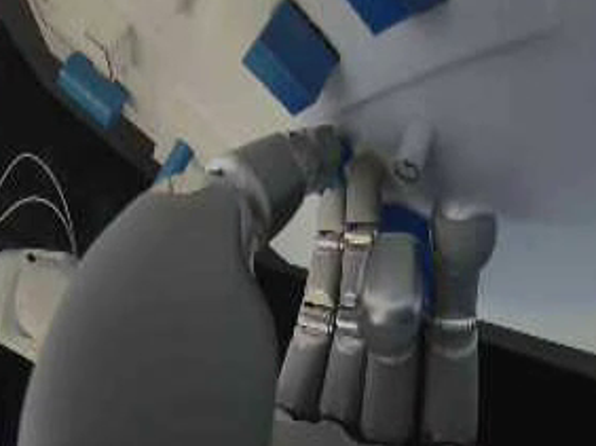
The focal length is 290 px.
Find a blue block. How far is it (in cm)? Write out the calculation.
Pixel: (292, 60)
Edge pixels: (265, 29), (322, 86)
Size in the image = sqrt((322 - 265)^2 + (86 - 29)^2) = 81 px
Physical size ≈ 1.9 cm
Distance = focal length * physical size / size in the image = 290 * 1.9 / 81 = 6.8 cm
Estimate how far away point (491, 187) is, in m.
0.08
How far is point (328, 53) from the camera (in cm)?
7.2
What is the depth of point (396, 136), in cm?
9.1
